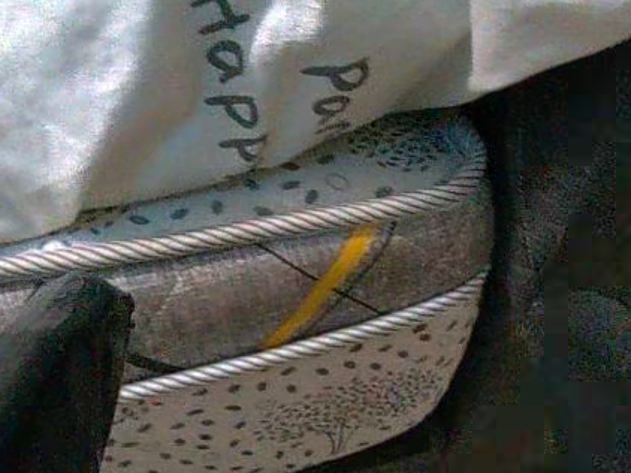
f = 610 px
Prompt: Give me the depth of pixel [410, 437]. A rough figure will do.
Response: ~439 millimetres.

Prompt: What depth does the camera see pixel [479, 355] at? A rough figure will do.
Response: ~377 millimetres.

Prompt: depth check: pixel [322, 201] beyond pixel [507, 71]? Reply YES or NO.
Response: YES.

